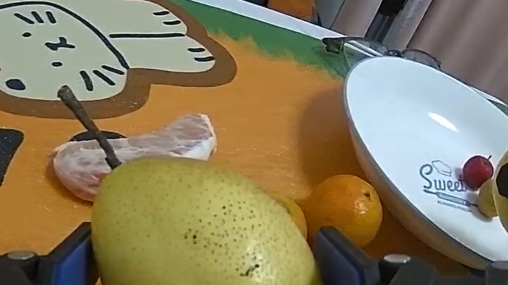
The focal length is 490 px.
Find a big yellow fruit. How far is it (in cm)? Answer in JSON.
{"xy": [209, 274], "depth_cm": 11.0}
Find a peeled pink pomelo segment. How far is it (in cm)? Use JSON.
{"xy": [81, 166], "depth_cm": 22.5}
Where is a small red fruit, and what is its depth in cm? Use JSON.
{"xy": [478, 170], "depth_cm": 32.4}
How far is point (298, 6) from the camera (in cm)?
64.8
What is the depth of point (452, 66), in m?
1.711
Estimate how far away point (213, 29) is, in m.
0.399
